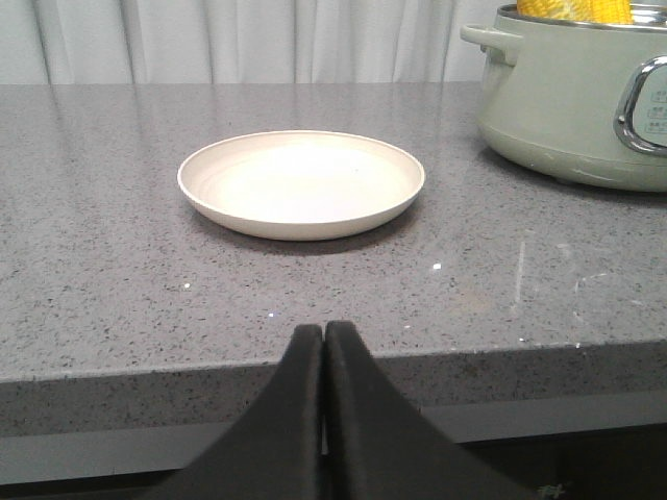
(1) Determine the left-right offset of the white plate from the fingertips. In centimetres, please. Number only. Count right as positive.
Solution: -2.3
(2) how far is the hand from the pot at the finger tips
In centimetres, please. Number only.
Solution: 36.8
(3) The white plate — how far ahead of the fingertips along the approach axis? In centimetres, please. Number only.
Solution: 32.1
